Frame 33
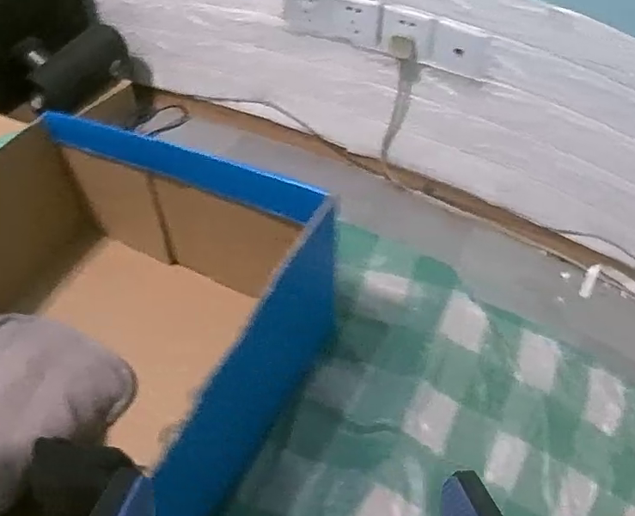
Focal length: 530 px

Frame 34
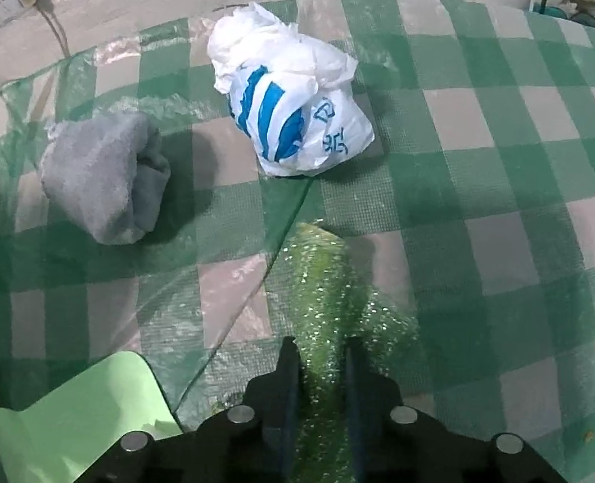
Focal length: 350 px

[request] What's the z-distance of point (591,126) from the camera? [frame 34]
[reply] 0.139 meters
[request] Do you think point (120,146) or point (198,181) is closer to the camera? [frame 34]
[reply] point (120,146)
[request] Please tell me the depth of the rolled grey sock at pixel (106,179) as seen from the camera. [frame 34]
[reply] 0.109 meters
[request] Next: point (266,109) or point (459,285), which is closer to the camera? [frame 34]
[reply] point (266,109)
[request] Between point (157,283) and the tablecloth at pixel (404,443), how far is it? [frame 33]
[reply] 0.202 meters
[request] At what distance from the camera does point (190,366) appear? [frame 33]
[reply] 0.318 meters
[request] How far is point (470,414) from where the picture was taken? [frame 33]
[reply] 0.287 meters
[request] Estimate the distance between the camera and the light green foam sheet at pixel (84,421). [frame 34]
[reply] 0.123 meters
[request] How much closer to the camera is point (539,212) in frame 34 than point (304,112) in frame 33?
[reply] 0.854 meters
